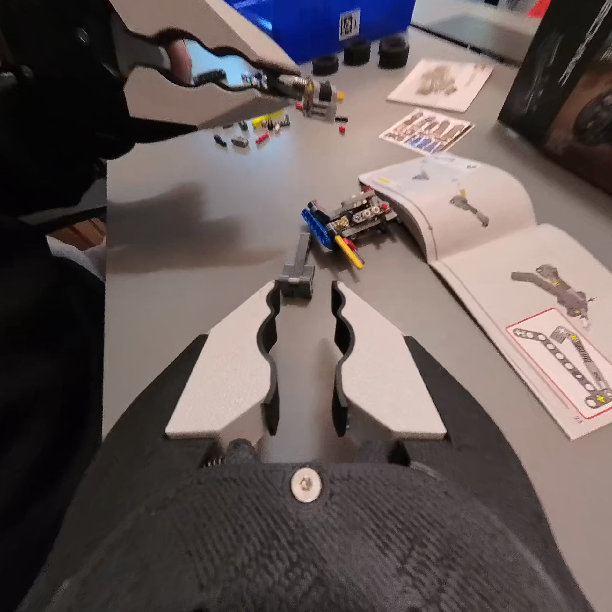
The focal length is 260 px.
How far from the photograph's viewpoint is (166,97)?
5.94 inches

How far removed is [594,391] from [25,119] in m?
0.411

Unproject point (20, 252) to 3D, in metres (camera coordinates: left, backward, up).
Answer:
(0.209, -0.188, 0.039)

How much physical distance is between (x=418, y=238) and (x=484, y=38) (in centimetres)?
50.0

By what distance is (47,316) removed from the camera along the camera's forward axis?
0.632ft

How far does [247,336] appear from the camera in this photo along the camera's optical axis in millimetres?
92

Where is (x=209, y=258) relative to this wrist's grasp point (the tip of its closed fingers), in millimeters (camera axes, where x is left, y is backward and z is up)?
(89, -84, 30)

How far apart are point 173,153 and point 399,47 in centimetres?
39.3

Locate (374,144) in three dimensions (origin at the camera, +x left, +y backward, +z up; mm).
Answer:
(-82, -306, 192)

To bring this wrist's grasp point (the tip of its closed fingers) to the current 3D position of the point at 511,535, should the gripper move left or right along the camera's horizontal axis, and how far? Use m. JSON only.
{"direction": "right", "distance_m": 0.037}

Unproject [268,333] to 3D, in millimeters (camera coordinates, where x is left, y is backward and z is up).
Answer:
(15, -103, -11)

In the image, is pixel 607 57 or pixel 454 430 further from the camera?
pixel 607 57

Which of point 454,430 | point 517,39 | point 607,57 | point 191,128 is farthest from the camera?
point 517,39

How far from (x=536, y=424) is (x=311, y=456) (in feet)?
0.423

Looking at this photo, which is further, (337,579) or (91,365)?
(91,365)

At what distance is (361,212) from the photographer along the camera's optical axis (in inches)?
8.37

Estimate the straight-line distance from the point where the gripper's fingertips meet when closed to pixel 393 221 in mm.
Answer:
134

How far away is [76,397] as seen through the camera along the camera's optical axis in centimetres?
18.2

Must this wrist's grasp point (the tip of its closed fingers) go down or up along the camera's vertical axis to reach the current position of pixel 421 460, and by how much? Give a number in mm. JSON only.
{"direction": "down", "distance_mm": 49}

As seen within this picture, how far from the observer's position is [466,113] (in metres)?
0.321

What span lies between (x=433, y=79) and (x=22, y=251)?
0.514m

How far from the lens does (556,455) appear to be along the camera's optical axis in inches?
5.43

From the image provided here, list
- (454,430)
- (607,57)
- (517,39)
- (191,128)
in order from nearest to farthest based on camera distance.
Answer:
1. (454,430)
2. (191,128)
3. (607,57)
4. (517,39)

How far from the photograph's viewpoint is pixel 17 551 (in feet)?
0.452

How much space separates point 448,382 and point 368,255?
0.160 meters

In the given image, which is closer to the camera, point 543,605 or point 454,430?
point 543,605

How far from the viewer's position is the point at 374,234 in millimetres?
232
